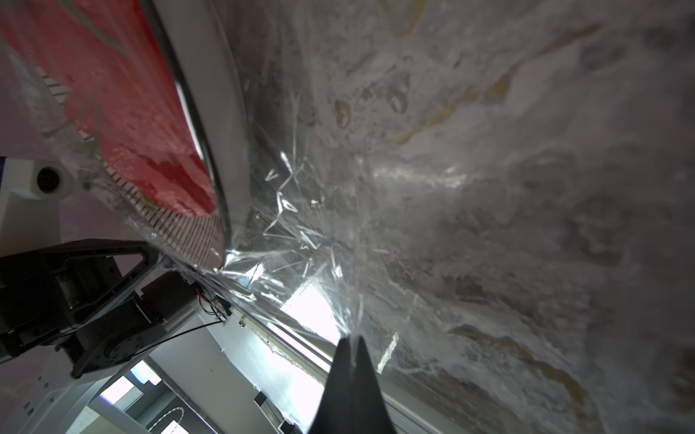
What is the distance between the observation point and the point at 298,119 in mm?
96

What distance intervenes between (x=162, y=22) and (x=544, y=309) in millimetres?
121

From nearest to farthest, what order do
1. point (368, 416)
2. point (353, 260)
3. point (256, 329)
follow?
point (368, 416) → point (353, 260) → point (256, 329)

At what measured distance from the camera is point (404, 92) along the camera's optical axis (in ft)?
0.22

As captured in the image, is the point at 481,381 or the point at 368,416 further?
the point at 481,381

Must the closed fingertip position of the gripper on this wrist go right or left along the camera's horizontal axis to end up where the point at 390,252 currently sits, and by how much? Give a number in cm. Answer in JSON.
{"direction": "right", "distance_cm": 1.7}

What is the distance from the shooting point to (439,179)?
0.241 ft

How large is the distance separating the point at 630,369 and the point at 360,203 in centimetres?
9.1

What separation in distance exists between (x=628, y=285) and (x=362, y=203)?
0.08 metres

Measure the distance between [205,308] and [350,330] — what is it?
35.6 centimetres

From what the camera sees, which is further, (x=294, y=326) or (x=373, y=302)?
(x=294, y=326)

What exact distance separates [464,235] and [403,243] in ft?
0.08

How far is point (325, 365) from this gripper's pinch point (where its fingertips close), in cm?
16.3

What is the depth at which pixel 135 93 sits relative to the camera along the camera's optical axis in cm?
8.5

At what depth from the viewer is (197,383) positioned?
820mm

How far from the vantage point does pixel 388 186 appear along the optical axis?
86 mm

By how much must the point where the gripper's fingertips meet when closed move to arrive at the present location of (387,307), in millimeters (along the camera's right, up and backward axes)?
(20, 5, -29)

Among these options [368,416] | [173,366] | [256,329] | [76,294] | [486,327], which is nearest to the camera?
[368,416]

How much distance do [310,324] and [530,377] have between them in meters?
0.15

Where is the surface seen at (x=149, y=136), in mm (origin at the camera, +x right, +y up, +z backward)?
(-79, 28, -97)

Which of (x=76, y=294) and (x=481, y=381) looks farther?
(x=76, y=294)

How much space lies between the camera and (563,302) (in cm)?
7.0

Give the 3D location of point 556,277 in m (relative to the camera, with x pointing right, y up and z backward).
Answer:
(0.058, -0.017, -0.068)

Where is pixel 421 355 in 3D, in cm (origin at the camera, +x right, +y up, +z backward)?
(3.8, -6.9, -12.7)

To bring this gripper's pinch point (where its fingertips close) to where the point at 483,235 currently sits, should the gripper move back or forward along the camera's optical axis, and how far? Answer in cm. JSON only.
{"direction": "back", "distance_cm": 2.1}

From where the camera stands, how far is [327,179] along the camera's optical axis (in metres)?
0.10

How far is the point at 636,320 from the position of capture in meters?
0.06
